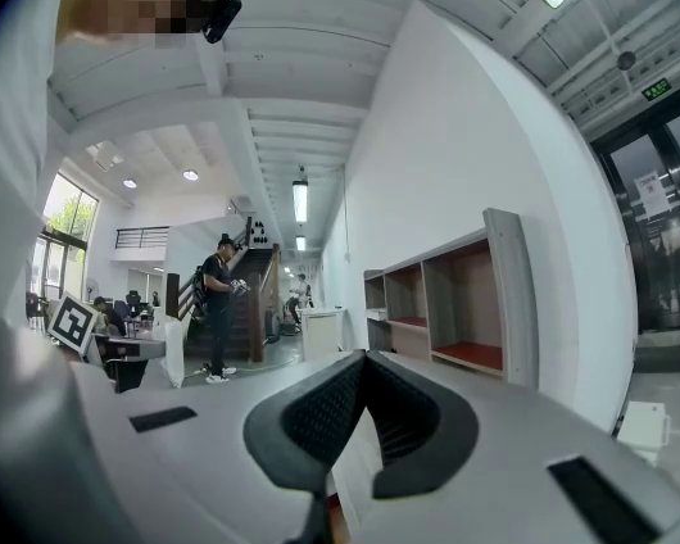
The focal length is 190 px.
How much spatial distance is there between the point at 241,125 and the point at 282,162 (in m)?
0.906

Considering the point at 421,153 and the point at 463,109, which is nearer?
the point at 463,109

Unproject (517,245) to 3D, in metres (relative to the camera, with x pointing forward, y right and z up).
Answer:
(0.315, 0.382, 0.051)

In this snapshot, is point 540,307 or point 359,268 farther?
point 359,268

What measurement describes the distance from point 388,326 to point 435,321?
628 millimetres

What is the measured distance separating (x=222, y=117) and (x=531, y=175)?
2175 mm

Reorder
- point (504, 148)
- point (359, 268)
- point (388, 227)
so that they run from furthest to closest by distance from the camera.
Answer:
point (359, 268) > point (388, 227) > point (504, 148)

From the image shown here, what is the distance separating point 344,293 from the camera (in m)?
2.564

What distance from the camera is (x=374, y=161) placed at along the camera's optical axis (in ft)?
4.352

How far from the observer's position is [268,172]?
2552 millimetres

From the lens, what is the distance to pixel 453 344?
0.531 m

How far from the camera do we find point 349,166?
83.81 inches

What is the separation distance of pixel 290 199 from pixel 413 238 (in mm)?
3008

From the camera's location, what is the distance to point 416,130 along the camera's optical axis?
0.738 metres

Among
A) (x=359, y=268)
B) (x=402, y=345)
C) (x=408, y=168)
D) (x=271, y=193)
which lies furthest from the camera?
(x=271, y=193)

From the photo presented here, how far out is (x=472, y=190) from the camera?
482 mm

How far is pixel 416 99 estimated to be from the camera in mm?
699

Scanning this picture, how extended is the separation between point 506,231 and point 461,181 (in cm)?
30.5

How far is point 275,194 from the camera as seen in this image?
312.9cm

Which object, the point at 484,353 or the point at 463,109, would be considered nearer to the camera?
the point at 484,353

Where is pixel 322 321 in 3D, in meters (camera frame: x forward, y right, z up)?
(2.047, -0.187, -0.522)

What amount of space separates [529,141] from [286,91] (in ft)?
5.847

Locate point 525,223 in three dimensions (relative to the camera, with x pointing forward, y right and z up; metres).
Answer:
(0.327, 0.435, 0.108)
